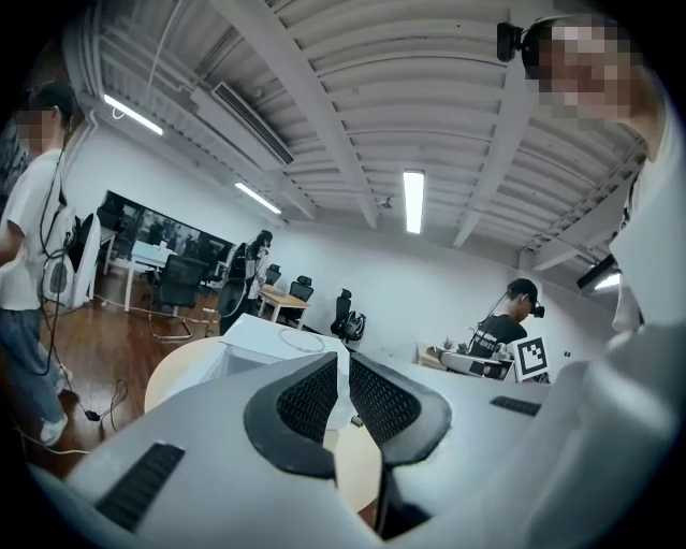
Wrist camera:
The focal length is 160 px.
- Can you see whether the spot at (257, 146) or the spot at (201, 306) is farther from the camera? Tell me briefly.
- The spot at (201, 306) is more distant.
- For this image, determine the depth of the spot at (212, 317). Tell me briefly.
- 2.32 m or so.
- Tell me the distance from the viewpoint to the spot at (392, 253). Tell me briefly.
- It's roughly 3.10 m from the lens.
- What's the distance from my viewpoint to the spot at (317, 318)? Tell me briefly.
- Estimated at 3.49 m.
